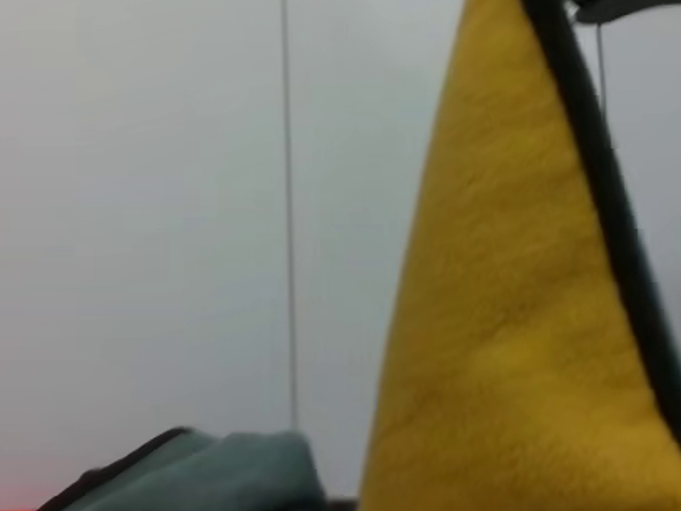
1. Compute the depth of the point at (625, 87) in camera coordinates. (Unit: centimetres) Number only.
90.6
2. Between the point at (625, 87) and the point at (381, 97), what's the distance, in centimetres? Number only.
29.5
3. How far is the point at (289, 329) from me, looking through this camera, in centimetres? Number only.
62.8
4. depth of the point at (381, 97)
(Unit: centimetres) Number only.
72.1
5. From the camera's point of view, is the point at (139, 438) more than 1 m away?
No
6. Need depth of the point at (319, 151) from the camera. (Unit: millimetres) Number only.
671
